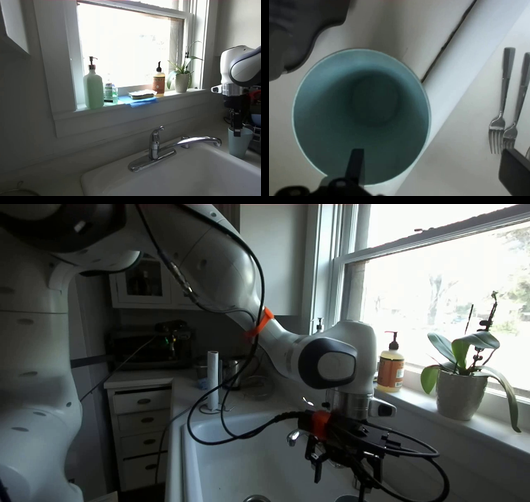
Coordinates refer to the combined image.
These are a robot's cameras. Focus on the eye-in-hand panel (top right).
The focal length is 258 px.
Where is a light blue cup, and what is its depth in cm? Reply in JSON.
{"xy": [368, 116], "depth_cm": 28.9}
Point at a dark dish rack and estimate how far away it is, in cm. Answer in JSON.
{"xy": [270, 53], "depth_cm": 16.2}
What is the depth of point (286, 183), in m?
0.32
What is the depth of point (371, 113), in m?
0.29
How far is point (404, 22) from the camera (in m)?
0.27
